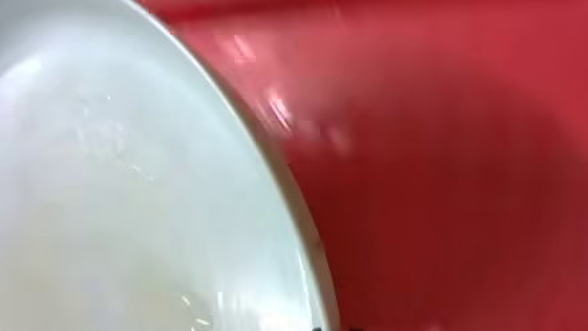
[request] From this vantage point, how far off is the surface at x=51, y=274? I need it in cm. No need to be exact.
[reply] Close to 16 centimeters.
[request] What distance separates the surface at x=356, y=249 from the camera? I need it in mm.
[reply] Estimated at 186 millimeters.
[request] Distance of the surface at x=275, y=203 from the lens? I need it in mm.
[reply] Close to 111 millimeters.
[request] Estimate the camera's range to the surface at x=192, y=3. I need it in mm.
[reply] About 220 millimeters from the camera.
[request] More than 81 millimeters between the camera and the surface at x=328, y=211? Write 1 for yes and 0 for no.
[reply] 1
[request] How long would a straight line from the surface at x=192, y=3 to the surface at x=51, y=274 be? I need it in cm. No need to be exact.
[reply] Close to 14 centimeters.
